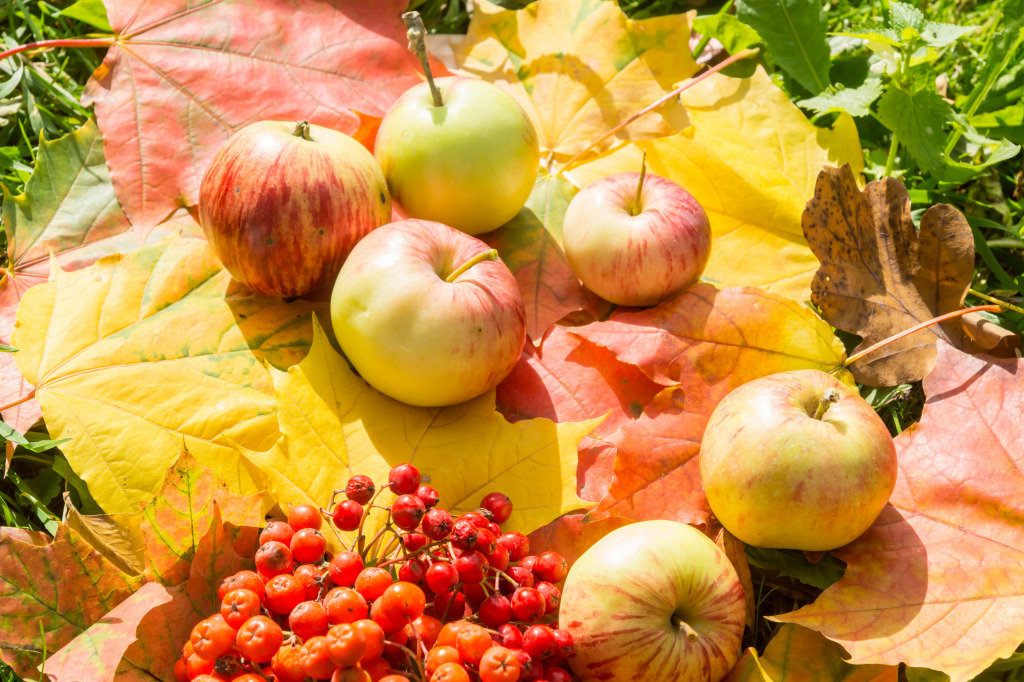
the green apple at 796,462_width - 0.063 metres
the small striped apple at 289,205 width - 0.066 metres
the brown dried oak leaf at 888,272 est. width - 0.063 metres
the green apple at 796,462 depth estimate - 0.360 metres
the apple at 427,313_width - 0.067 metres
